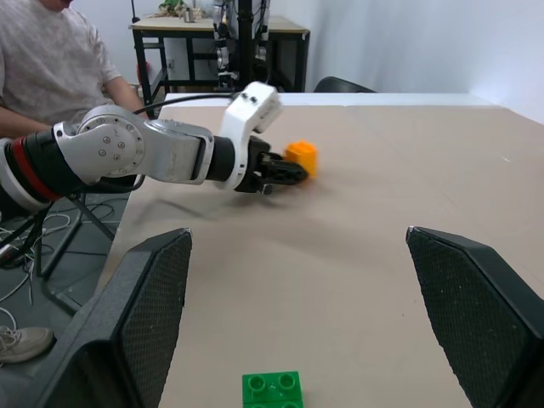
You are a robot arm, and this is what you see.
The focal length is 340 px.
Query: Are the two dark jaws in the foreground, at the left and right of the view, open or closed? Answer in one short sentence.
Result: The jaws are open.
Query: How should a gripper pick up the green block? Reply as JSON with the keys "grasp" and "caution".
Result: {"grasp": "close the jaws on two opposite flat sides", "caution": "keep the jaws lined up with the sides so the block does not twist or slip"}
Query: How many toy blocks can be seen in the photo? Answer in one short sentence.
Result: Two toy blocks can be seen.
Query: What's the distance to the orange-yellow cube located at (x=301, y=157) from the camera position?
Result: 41.3 cm
